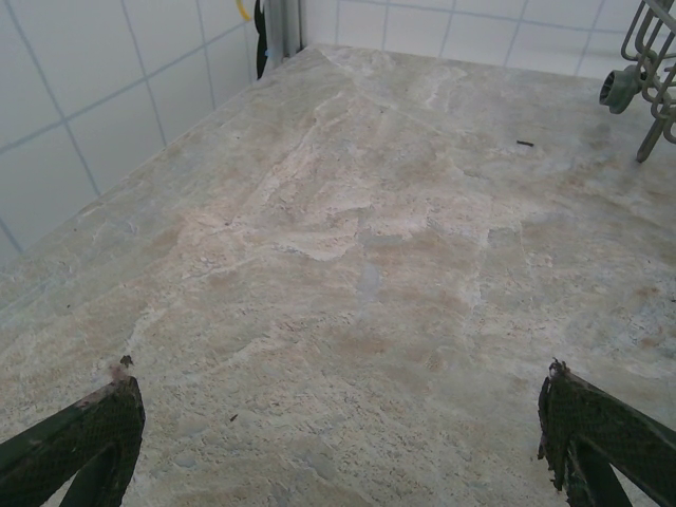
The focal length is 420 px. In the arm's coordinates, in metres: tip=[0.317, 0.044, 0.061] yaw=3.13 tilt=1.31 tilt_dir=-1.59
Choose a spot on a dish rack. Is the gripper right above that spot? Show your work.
Dish rack: pixel (649, 78)
Spot straight below the gripper: (337, 488)
Error right in the picture: about 0.235 m
Error up in the picture: about 0.269 m
Picture right, in the arm's axes = (cos(yaw), sin(yaw)) = (cos(3.13), sin(3.13)) = (-1.000, 0.012)
Picture up, in the arm's axes = (-sin(yaw), cos(yaw)) = (-0.012, -1.000)
Move = error right * picture right + error up * picture up = 0.235 * (-1.000, 0.012) + 0.269 * (-0.012, -1.000) = (-0.238, -0.266) m
New position = tip + move = (0.317, 0.044) + (-0.238, -0.266) = (0.079, -0.222) m
Length of the move = sqrt((-0.238)^2 + (-0.266)^2) = 0.357 m
Lined up (within 0.02 m)? 0.357 >= 0.02, so no
